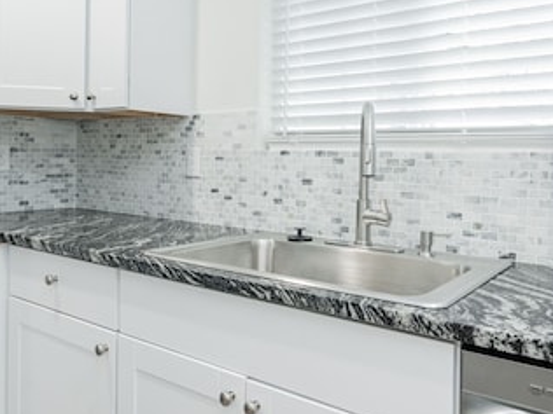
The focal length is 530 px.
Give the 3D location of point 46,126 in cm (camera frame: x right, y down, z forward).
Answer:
(-111, -40, 262)

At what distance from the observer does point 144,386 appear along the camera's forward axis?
149cm

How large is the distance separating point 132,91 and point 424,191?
1120 millimetres

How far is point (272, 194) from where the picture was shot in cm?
196

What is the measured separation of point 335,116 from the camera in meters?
1.83

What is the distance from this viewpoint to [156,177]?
7.73 ft

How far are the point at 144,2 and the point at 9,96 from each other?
25.1 inches

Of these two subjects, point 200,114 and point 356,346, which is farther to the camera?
point 200,114

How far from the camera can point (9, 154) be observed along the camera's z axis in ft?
8.22

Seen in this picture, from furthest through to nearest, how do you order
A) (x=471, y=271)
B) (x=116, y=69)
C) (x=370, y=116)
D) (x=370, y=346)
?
(x=116, y=69) > (x=370, y=116) > (x=471, y=271) > (x=370, y=346)

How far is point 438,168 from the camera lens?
1551mm

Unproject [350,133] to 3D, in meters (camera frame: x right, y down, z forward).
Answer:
(0.26, -0.25, 1.78)

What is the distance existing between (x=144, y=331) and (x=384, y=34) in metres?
1.16

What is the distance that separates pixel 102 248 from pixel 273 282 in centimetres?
64

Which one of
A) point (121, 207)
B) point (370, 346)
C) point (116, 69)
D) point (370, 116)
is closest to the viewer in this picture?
point (370, 346)

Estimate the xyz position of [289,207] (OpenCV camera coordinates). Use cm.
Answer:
(5, 0, 190)

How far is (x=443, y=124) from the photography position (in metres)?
1.58

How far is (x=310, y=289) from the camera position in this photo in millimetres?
1106

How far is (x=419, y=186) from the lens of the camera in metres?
1.59

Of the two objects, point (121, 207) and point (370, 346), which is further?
point (121, 207)

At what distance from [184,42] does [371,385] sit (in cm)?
160

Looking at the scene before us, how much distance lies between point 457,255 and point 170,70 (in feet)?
4.26
